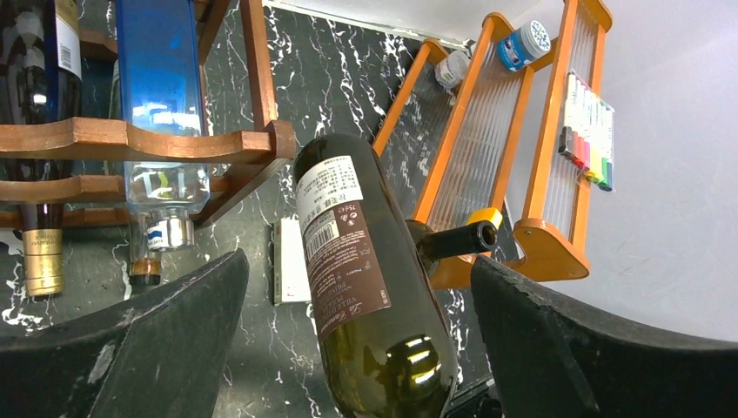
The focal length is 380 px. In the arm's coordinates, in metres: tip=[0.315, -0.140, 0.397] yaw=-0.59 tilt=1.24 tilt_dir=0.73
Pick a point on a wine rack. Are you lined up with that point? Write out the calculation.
Wine rack: at (80, 138)
Spot straight below the gripper: (176, 300)
Error right in the image ≈ -0.104 m
Error up in the image ≈ 0.075 m
Image right, in the arm's axes = (cos(yaw), sin(yaw)) = (cos(-0.59), sin(-0.59)) = (0.831, -0.556)
Image up, in the arm's axes = (-sin(yaw), cos(yaw)) = (0.556, 0.831)
Move = error right · image right + error up · image up = -0.104 · (0.831, -0.556) + 0.075 · (0.556, 0.831) = (-0.045, 0.120) m
Goal = tip + move = (0.315, -0.140) + (-0.045, 0.120) = (0.270, -0.020) m
Distance to move = √((-0.045)² + 0.120²) = 0.128 m
Lined up (within 0.02 m)? 0.128 ≥ 0.02, so no
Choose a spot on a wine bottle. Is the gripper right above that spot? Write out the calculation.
Wine bottle: at (388, 353)
Spot straight below the gripper: (176, 300)
Error right in the image ≈ 0.043 m
Error up in the image ≈ -0.040 m
Image right, in the arm's axes = (cos(yaw), sin(yaw)) = (cos(-0.59), sin(-0.59)) = (0.831, -0.556)
Image up, in the arm's axes = (-sin(yaw), cos(yaw)) = (0.556, 0.831)
Move = error right · image right + error up · image up = 0.043 · (0.831, -0.556) + (-0.040) · (0.556, 0.831) = (0.013, -0.057) m
Goal = tip + move = (0.315, -0.140) + (0.013, -0.057) = (0.328, -0.197) m
Distance to move = √(0.013² + (-0.057)²) = 0.058 m
Lined up (within 0.02 m)? 0.058 ≥ 0.02, so no
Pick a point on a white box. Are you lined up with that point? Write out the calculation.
White box: at (291, 270)
Spot straight below the gripper: (176, 300)
Error right in the image ≈ 0.129 m
Error up in the image ≈ 0.043 m
Image right, in the arm's axes = (cos(yaw), sin(yaw)) = (cos(-0.59), sin(-0.59)) = (0.831, -0.556)
Image up, in the arm's axes = (-sin(yaw), cos(yaw)) = (0.556, 0.831)
Move = error right · image right + error up · image up = 0.129 · (0.831, -0.556) + 0.043 · (0.556, 0.831) = (0.131, -0.036) m
Goal = tip + move = (0.315, -0.140) + (0.131, -0.036) = (0.446, -0.176) m
Distance to move = √(0.131² + (-0.036)²) = 0.136 m
Lined up (within 0.02 m)? 0.136 ≥ 0.02, so no
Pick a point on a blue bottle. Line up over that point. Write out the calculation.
Blue bottle: at (167, 186)
Spot straight below the gripper: (176, 300)
Error right in the image ≈ -0.050 m
Error up in the image ≈ 0.076 m
Image right, in the arm's axes = (cos(yaw), sin(yaw)) = (cos(-0.59), sin(-0.59)) = (0.831, -0.556)
Image up, in the arm's axes = (-sin(yaw), cos(yaw)) = (0.556, 0.831)
Move = error right · image right + error up · image up = -0.050 · (0.831, -0.556) + 0.076 · (0.556, 0.831) = (0.001, 0.091) m
Goal = tip + move = (0.315, -0.140) + (0.001, 0.091) = (0.316, -0.049) m
Distance to move = √(0.001² + 0.091²) = 0.091 m
Lined up before moving (within 0.02 m)? 0.091 ≥ 0.02, so no
